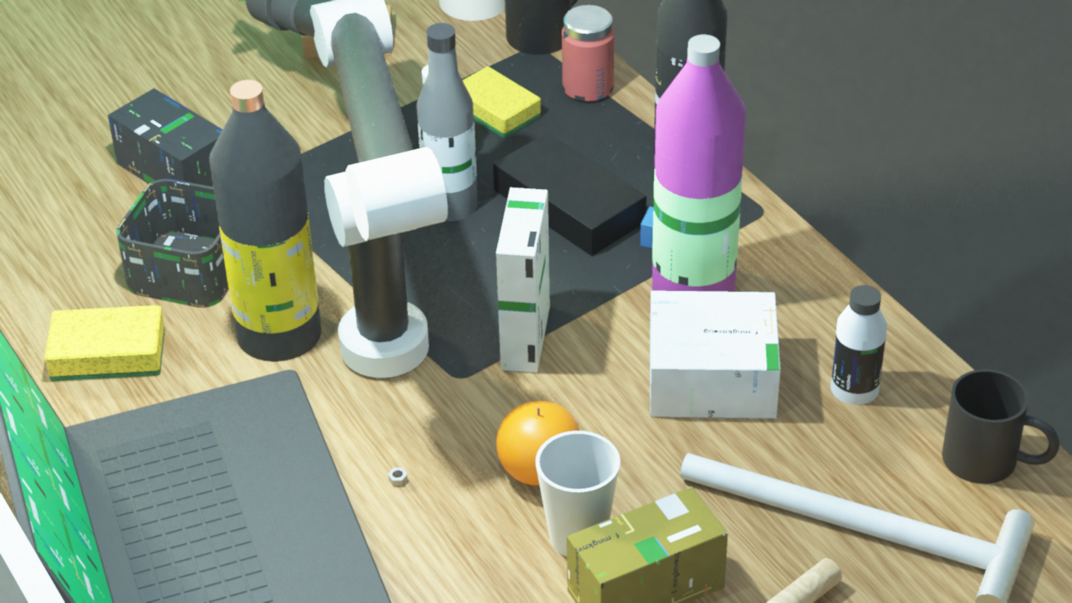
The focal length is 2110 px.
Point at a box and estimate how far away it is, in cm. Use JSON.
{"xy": [714, 354], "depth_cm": 205.2}
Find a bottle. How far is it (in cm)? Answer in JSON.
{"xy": [859, 347], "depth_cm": 204.1}
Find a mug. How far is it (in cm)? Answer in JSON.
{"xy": [990, 428], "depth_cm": 196.0}
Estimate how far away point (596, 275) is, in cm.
224.3
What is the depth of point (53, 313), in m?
2.165
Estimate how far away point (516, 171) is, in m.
2.316
